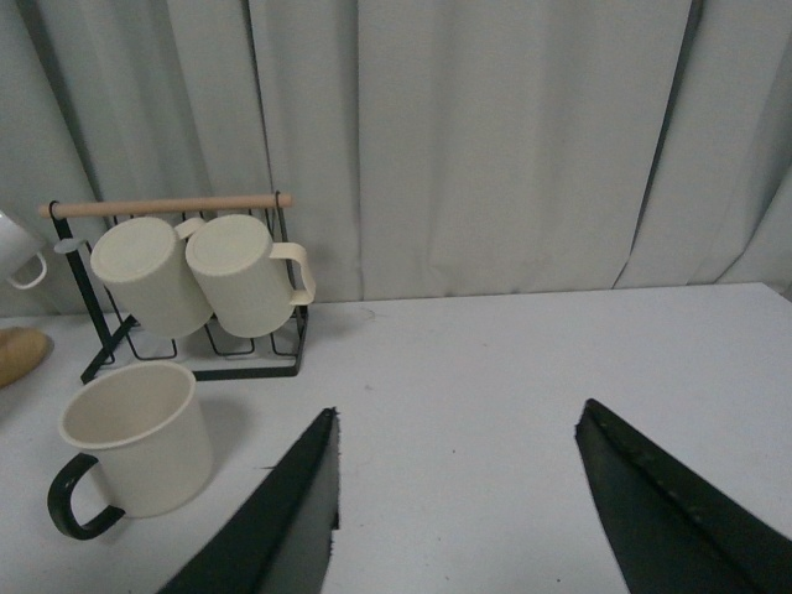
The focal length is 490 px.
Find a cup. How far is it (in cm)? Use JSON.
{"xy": [136, 438], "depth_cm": 32.6}
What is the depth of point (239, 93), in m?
0.47
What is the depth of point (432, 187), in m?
0.54
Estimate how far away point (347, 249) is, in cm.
58.5
